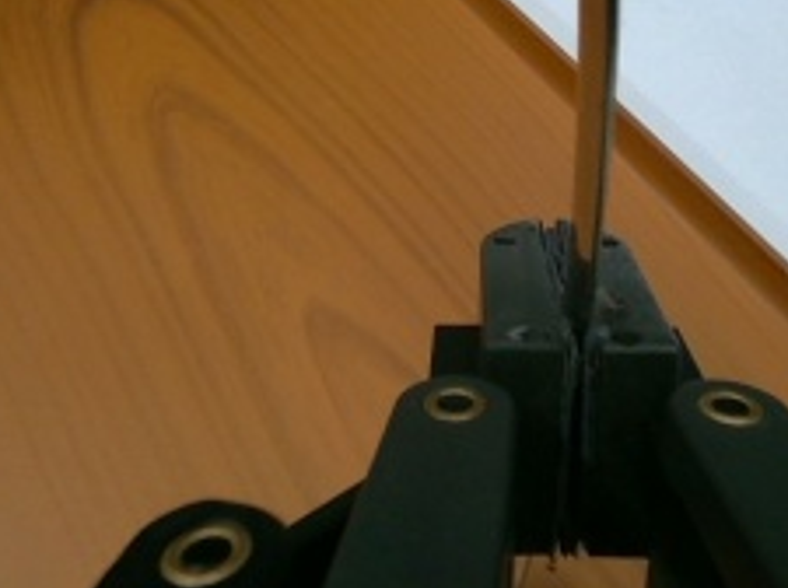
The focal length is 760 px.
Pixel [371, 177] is 0.0 centimetres above the table.
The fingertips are 10.8 centimetres off the table.
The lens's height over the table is 20.8 centimetres.
